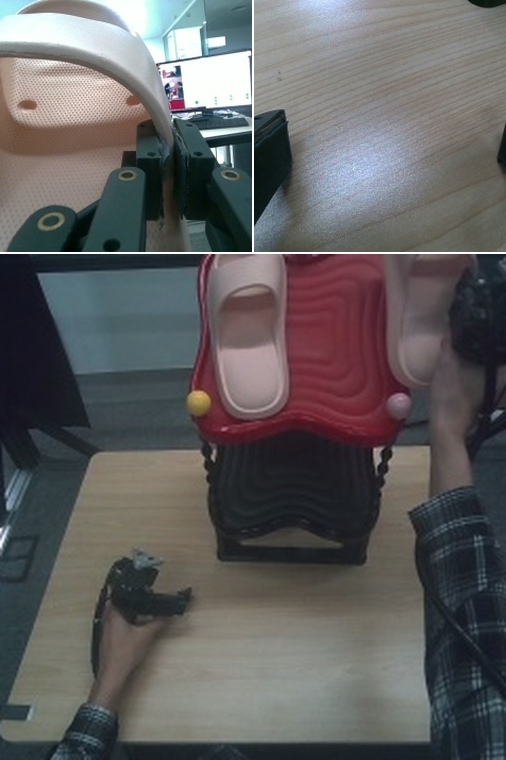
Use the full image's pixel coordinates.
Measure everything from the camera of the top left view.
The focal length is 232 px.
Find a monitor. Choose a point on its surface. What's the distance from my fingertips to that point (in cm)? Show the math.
Where the fingertips would meet: pixel (162, 141), depth ~ 11.2 cm
Monitor: pixel (214, 79), depth ~ 150.7 cm
Forward = object depth - fingertip depth = 150.7 - 11.2 = 139.5 cm
Right of the fingertips ~ 45.3 cm
Down from the fingertips ~ -30.8 cm
Distance = sqrt(forward**2 + right**2 + down**2) = sqrt(139.5**2 + 45.3**2 + (-30.8)**2) = 149.9 cm
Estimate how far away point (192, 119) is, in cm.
156.6
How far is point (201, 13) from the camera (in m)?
4.648
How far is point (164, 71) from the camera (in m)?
1.594
